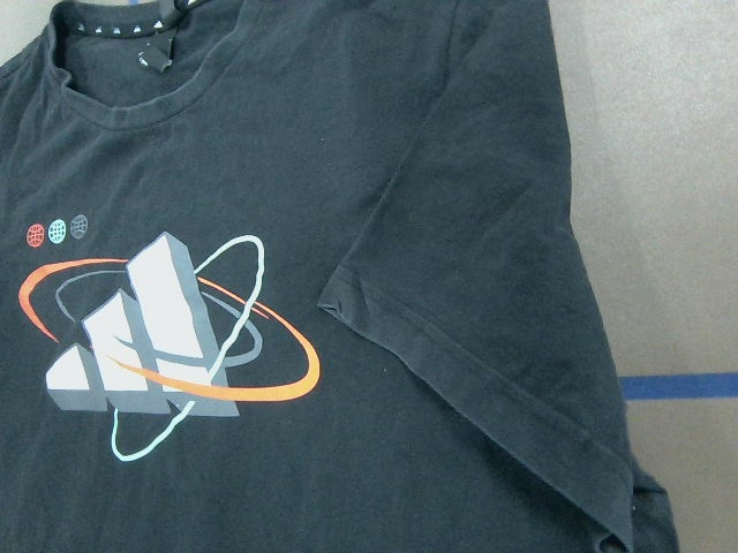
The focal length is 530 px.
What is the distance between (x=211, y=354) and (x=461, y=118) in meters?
0.196

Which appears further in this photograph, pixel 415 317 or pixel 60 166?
pixel 60 166

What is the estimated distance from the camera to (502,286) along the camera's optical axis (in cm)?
23.9

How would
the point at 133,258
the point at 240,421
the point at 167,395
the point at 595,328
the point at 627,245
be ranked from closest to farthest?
the point at 595,328, the point at 627,245, the point at 240,421, the point at 167,395, the point at 133,258

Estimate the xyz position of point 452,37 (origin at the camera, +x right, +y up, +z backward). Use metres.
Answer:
(0.043, 0.126, -0.282)

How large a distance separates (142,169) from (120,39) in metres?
0.108

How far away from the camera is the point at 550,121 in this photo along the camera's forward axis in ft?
0.820

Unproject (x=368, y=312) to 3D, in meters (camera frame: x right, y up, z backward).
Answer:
(-0.001, -0.020, -0.277)

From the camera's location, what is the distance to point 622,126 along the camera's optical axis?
0.246 meters

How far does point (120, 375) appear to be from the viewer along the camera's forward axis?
0.346m

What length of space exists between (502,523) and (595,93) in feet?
0.670

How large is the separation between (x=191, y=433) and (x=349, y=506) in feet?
0.357

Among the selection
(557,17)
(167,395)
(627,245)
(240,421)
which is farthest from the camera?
(167,395)

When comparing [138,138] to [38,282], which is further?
[38,282]

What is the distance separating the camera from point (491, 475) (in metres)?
0.245

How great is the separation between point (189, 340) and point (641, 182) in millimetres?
261

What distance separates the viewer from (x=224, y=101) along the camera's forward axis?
13.31 inches

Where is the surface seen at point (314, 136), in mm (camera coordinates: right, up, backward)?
(-33, 80, -309)

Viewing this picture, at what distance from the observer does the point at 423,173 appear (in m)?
0.274

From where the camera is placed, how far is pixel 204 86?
34.4cm

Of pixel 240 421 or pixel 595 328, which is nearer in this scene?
pixel 595 328

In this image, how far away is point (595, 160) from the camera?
0.817 ft

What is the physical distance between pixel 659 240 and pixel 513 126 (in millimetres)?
84
